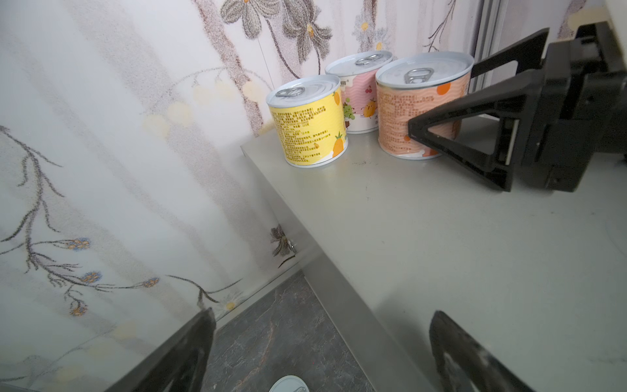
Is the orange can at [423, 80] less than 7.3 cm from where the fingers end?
no
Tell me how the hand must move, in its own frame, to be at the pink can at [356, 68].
1.6 in right, 3.7 in up and 7.9 in forward
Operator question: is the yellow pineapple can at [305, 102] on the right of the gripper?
no
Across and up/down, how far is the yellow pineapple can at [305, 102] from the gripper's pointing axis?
0.4 in left and 2.7 in up
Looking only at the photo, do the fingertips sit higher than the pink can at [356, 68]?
no
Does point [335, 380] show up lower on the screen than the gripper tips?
yes
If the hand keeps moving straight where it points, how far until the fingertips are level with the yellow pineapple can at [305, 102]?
approximately 5.5 in
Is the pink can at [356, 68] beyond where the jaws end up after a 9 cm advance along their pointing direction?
yes
